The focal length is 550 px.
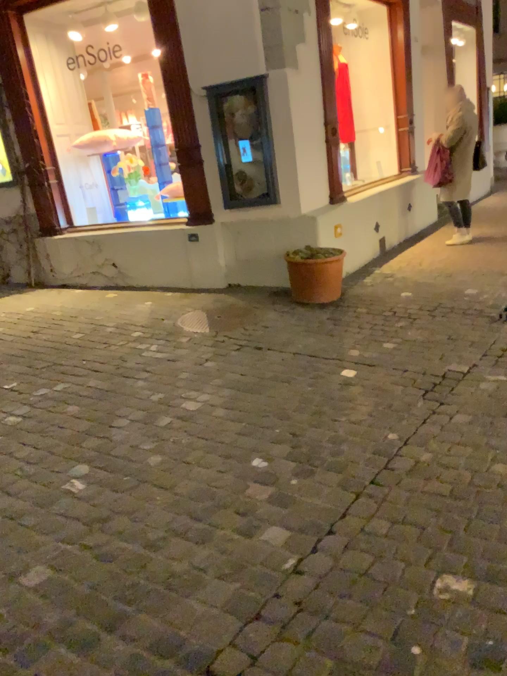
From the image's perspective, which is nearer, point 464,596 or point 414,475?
point 464,596

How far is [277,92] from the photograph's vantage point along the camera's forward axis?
4730mm

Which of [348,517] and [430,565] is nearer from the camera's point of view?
[430,565]

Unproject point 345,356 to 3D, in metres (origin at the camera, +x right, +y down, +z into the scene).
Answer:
(0.60, 0.17, 3.52)

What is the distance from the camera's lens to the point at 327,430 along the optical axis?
2.69 metres

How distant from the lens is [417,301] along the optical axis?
4.50 meters

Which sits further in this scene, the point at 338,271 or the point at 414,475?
the point at 338,271

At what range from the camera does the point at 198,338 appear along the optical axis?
4129mm

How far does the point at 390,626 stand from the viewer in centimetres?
156

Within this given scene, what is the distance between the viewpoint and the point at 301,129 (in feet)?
16.0

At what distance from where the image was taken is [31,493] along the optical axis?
2.38 m

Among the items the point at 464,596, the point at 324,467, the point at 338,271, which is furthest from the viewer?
the point at 338,271

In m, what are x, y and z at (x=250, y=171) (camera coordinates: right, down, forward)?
(-0.01, -1.43, 4.97)

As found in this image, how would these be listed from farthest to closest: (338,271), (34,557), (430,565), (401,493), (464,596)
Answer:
(338,271) → (401,493) → (34,557) → (430,565) → (464,596)

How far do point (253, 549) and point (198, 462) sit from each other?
65cm

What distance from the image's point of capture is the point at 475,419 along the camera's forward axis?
8.61 feet

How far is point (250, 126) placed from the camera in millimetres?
4824

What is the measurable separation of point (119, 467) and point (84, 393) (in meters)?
0.96

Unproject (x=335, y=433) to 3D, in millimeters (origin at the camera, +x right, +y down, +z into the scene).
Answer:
(401, 495, 2660)

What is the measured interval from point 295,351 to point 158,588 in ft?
6.88

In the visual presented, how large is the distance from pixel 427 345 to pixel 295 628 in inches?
91.5

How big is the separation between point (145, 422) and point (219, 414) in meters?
0.40

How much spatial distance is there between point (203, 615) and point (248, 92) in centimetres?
425
